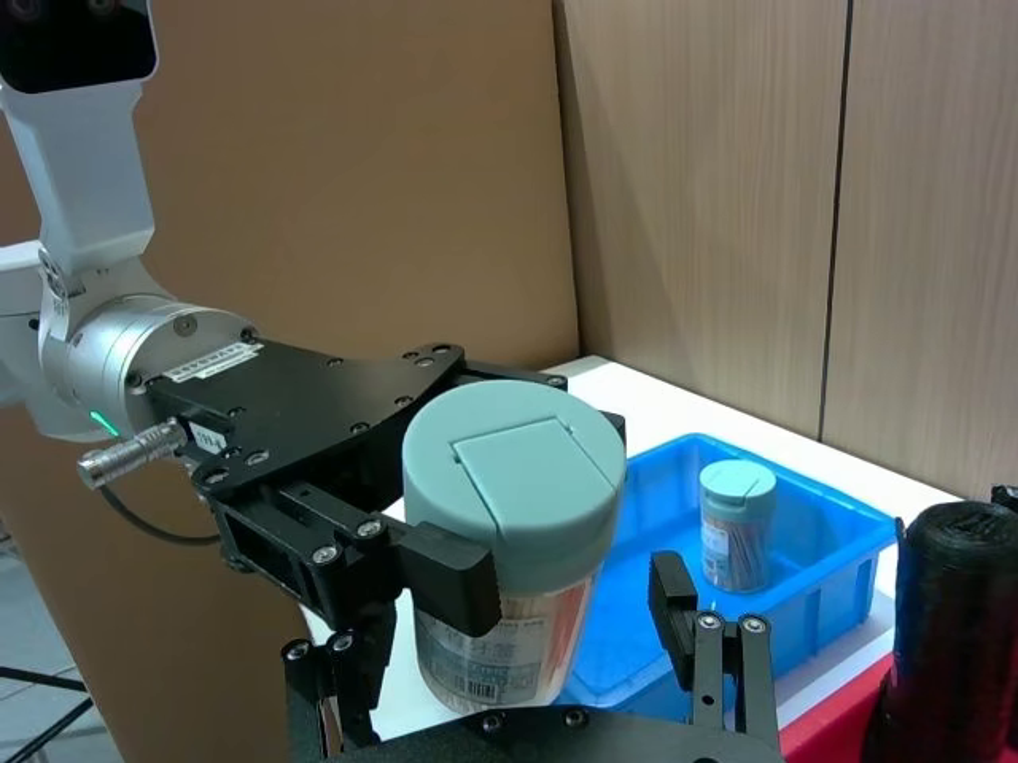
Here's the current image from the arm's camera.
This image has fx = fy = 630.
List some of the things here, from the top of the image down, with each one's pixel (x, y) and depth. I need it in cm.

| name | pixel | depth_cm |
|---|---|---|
| plastic jar with teal lid | [533, 474] | 13.0 |
| plastic jar with teal lid | [738, 496] | 40.7 |
| blue plastic bin | [826, 542] | 42.2 |
| black plastic bag roll | [948, 692] | 23.7 |
| red cloth | [832, 732] | 26.7 |

